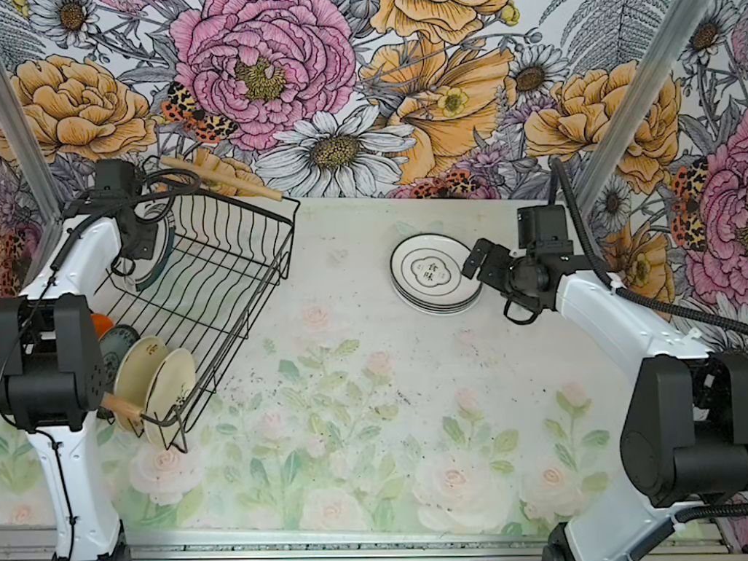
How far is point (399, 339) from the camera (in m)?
1.032
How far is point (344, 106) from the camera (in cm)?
108.8
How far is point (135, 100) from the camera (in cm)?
107.6
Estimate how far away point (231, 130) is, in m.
1.132
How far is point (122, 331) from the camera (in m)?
0.910
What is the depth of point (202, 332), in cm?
100.4
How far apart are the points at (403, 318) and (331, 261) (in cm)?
18.8
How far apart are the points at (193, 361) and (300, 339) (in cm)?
20.8
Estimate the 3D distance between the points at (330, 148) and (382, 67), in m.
0.207
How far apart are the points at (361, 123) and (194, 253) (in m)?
0.429
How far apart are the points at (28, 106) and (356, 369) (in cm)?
80.4
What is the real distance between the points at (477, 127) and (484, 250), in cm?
36.1
